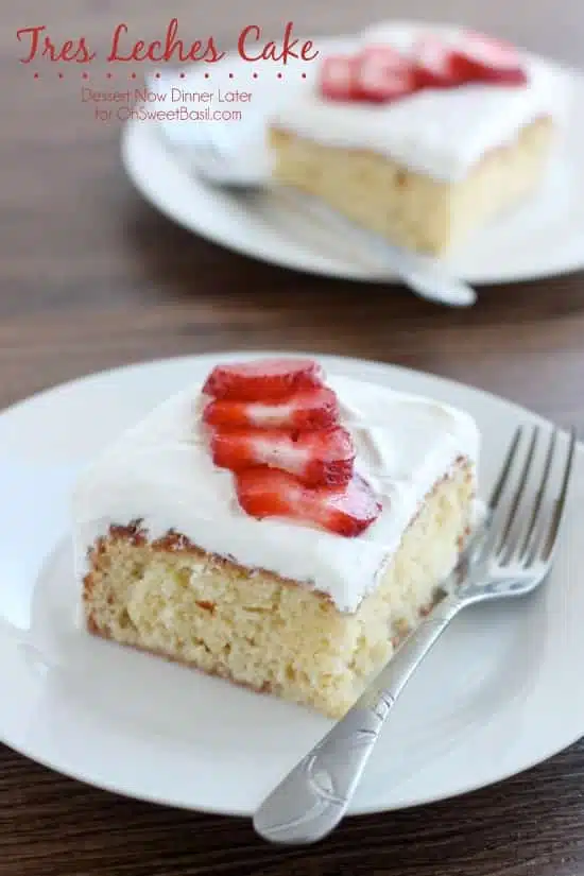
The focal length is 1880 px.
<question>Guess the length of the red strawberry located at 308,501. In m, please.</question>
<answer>~0.037 m</answer>
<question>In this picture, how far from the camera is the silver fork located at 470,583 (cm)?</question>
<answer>~52.2 cm</answer>
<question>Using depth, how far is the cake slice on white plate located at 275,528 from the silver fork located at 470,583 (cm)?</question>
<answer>~7.4 cm</answer>
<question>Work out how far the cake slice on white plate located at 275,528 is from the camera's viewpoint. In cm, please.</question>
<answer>~47.5 cm</answer>
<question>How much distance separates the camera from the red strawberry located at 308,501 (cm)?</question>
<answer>~48.0 cm</answer>
